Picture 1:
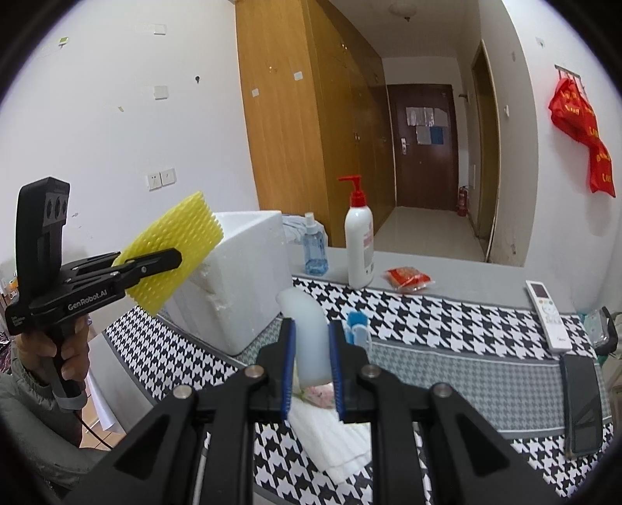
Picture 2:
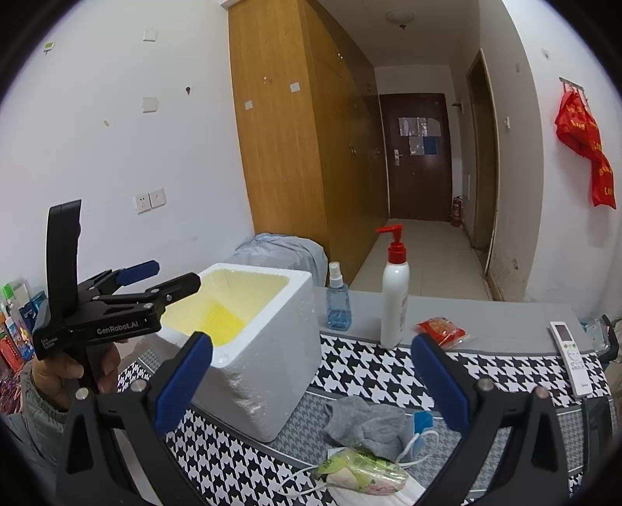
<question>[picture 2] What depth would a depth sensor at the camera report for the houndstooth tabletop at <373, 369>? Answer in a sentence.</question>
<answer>The distance between the lens and the houndstooth tabletop at <373, 369> is 13.1 inches.</answer>
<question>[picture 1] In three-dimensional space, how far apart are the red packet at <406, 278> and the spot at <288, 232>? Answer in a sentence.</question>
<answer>Measured point to point, the red packet at <406, 278> and the spot at <288, 232> are 44.1 inches apart.</answer>
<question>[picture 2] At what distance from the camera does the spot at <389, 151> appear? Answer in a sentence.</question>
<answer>Along the camera's viewing axis, the spot at <389, 151> is 128.6 inches out.</answer>
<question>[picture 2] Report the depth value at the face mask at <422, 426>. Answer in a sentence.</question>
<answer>The face mask at <422, 426> appears at a camera distance of 6.3 inches.</answer>
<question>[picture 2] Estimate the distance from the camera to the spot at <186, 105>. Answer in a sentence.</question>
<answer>The camera is separated from the spot at <186, 105> by 40.0 inches.</answer>
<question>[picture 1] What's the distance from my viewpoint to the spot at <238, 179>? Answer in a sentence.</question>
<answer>By my estimate, the spot at <238, 179> is 61.3 inches from the camera.</answer>
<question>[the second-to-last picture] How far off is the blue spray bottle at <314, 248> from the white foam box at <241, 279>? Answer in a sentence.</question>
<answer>A straight line from the white foam box at <241, 279> to the blue spray bottle at <314, 248> would be 8.1 inches long.</answer>
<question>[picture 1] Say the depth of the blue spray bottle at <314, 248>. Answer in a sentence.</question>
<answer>Measured from the camera, the blue spray bottle at <314, 248> is 18.8 inches away.</answer>
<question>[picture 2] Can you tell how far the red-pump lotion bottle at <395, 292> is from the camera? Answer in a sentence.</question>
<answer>The camera sees the red-pump lotion bottle at <395, 292> at a depth of 12.7 inches.</answer>
